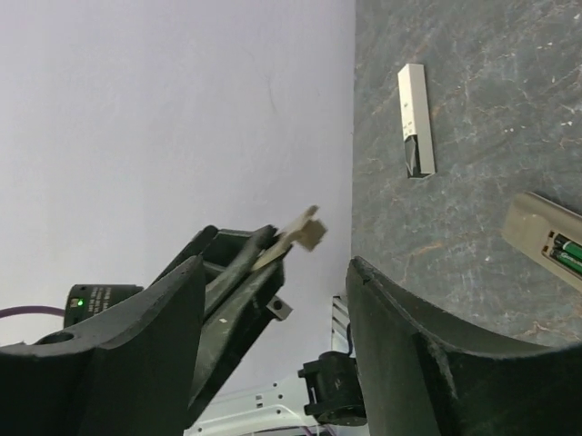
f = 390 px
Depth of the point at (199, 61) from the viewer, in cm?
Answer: 75.9
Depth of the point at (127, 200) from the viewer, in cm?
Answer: 74.5
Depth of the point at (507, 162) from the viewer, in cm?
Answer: 38.9
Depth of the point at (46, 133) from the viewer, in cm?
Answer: 70.2
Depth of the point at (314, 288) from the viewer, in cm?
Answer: 85.1
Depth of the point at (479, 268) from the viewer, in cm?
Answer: 42.6
